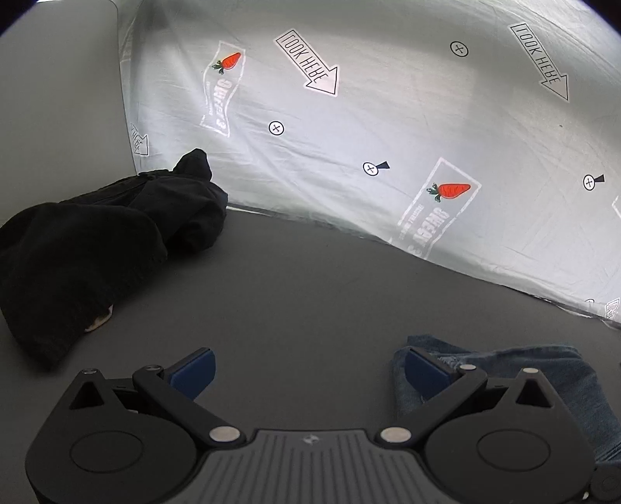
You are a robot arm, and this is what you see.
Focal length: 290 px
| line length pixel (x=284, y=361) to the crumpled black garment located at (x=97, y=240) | 0.28 metres. |
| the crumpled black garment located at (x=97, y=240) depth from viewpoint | 0.29 metres. |
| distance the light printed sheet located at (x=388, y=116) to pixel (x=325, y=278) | 0.28 metres. |
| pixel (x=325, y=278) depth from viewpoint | 0.44 metres. |
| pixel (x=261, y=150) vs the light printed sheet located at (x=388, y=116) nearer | The light printed sheet located at (x=388, y=116). |
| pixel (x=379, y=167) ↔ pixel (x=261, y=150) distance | 0.23 metres. |
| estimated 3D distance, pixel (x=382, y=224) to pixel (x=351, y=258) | 0.09 metres. |
